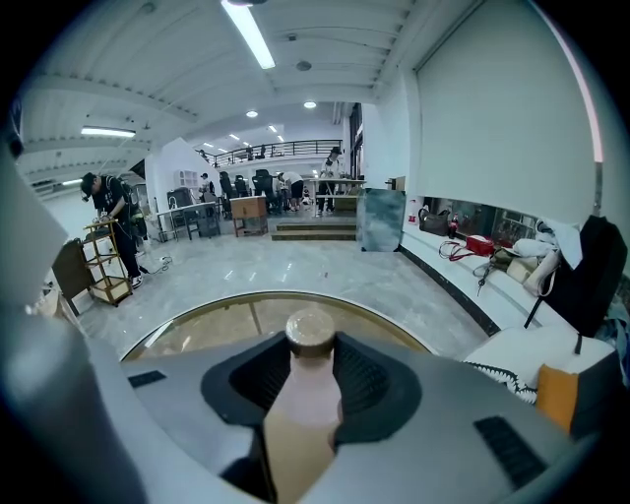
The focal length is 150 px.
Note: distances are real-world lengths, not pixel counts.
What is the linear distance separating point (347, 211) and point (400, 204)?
2201 millimetres

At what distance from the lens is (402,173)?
1.63 metres

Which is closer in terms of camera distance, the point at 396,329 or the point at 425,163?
the point at 396,329

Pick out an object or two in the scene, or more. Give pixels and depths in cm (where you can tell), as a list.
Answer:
- container [310, 336]
- polished floor [294, 260]: 166.6 cm

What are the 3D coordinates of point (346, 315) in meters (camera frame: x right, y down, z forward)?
(0.071, 0.129, 0.321)

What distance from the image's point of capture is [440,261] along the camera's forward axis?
3.555 ft

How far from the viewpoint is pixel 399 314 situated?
84.1 cm

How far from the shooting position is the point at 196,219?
2919 mm

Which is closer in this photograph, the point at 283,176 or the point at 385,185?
the point at 385,185

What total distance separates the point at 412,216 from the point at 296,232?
1777mm

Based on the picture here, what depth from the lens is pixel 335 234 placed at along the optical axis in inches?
93.14

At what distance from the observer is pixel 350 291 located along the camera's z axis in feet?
3.59

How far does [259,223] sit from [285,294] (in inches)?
105.86

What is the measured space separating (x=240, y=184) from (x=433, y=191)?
4.04 m

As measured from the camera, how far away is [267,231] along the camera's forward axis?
299.9 cm

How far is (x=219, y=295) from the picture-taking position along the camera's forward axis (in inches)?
41.71

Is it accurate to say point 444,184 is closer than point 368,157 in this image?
Yes

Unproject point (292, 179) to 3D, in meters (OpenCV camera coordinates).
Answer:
(-0.562, -2.052, 3.594)
